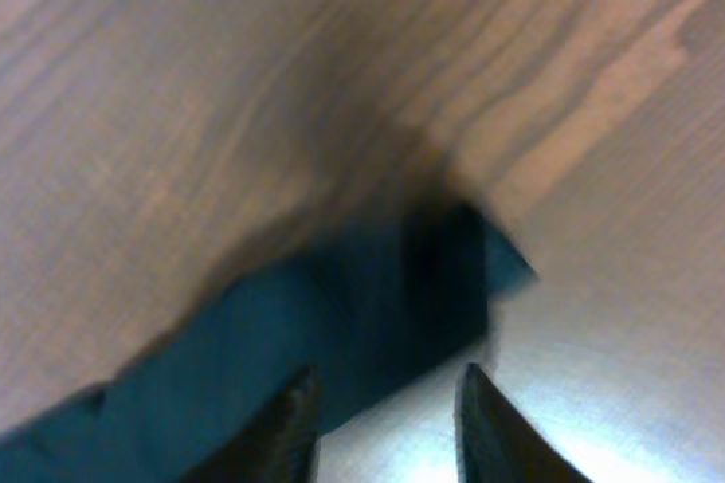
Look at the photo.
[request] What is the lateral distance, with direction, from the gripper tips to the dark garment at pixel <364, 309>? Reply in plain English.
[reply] Looks like 0.4 inches to the left.
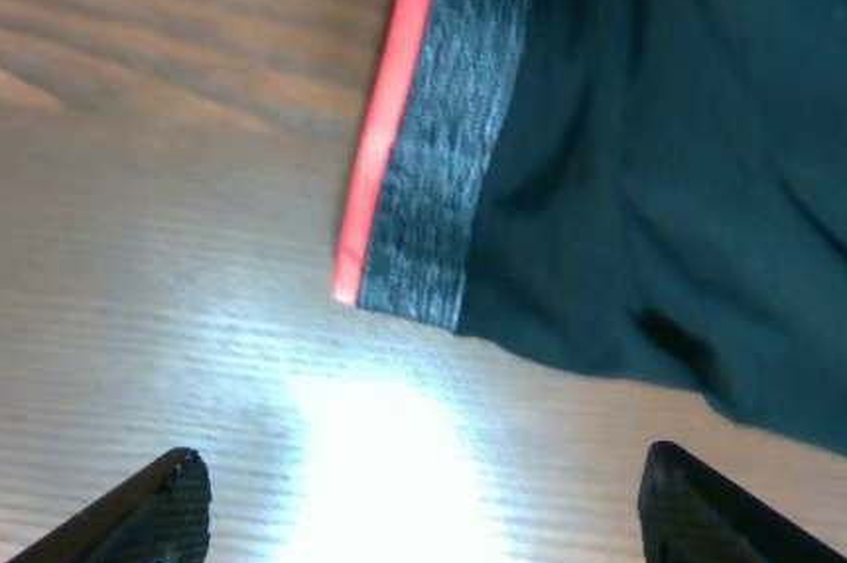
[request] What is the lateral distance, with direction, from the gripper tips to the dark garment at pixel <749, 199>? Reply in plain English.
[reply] Looks like 5.2 inches to the right.
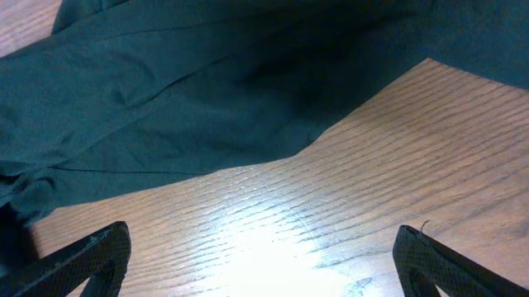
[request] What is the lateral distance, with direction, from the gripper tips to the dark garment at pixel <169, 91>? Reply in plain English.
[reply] Looks like 2.8 inches to the left.
